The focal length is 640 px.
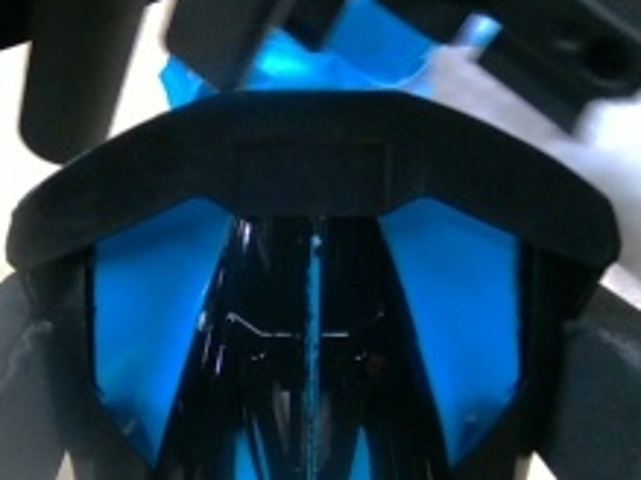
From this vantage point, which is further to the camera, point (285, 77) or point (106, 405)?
point (285, 77)

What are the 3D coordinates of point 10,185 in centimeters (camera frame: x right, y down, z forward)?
(-17.5, -3.1, 33.9)

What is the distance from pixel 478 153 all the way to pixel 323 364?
33 mm

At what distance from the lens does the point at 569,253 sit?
77 mm

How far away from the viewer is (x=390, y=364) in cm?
8.5

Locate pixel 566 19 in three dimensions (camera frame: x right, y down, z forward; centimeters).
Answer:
(2.8, -2.6, 8.0)

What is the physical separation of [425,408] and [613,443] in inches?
0.81

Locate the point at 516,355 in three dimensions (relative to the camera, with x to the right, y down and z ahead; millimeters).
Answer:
(23, 14, 81)

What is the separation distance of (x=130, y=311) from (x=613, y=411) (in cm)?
5.6

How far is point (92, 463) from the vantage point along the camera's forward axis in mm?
75

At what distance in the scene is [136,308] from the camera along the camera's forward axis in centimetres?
7.4

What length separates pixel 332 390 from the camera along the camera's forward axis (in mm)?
84

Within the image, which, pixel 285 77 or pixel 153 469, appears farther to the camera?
pixel 285 77

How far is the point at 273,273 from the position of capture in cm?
8.2

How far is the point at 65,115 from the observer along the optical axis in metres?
0.144

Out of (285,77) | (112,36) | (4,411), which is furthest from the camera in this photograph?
(285,77)

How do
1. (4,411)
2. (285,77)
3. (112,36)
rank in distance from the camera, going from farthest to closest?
(285,77)
(112,36)
(4,411)

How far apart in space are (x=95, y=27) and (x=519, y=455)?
0.366ft

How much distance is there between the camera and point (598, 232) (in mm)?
76

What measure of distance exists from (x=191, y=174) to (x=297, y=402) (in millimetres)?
34

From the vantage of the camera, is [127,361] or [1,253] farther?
[1,253]

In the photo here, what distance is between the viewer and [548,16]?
8.0 centimetres
